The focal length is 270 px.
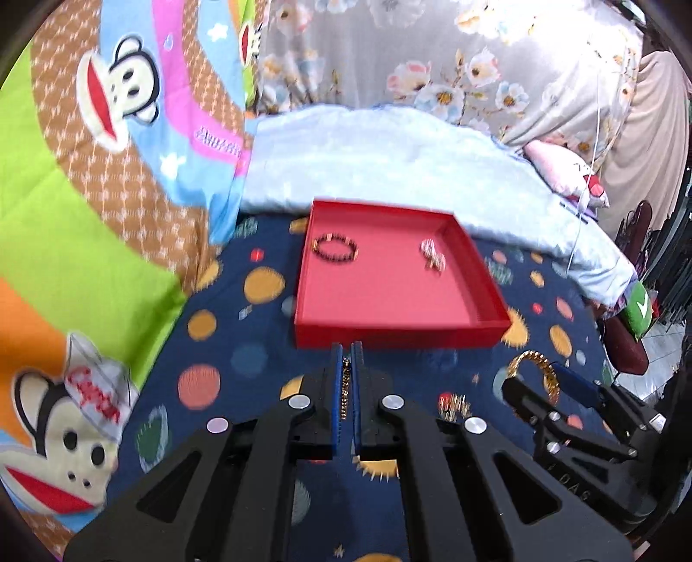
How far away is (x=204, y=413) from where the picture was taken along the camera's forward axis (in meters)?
0.203

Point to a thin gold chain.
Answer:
[344,389]

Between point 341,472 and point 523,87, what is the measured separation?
1387mm

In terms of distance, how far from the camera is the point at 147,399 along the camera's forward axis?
0.649 ft

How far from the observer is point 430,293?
348mm

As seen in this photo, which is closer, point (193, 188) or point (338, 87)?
point (193, 188)

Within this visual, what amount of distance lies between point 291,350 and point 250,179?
34.6cm

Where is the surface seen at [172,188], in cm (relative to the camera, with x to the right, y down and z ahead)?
(-28.3, -15.0, 34.8)

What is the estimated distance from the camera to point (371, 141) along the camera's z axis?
0.711 m

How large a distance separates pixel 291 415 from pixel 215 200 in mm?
386

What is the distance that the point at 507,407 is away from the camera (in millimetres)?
235

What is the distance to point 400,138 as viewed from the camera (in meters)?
0.794

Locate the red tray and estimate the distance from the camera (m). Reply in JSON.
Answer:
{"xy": [398, 337], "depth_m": 0.258}

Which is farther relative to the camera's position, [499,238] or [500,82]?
[500,82]

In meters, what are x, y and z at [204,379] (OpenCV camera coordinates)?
(-0.143, 0.100, 0.229)

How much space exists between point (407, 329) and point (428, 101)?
3.616 feet

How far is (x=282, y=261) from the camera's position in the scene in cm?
36.6

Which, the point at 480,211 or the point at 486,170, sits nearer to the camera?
the point at 480,211

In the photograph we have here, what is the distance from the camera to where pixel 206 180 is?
0.372 meters
